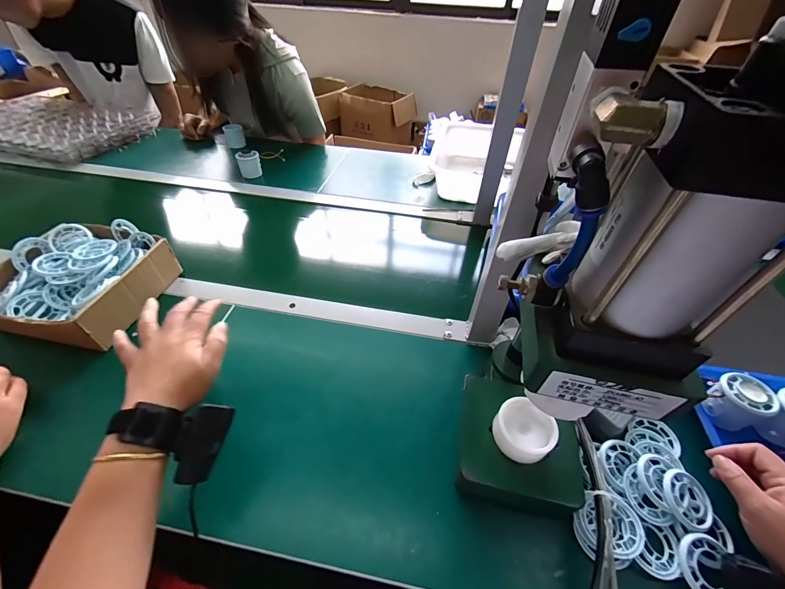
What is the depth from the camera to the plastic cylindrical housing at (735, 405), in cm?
42.8
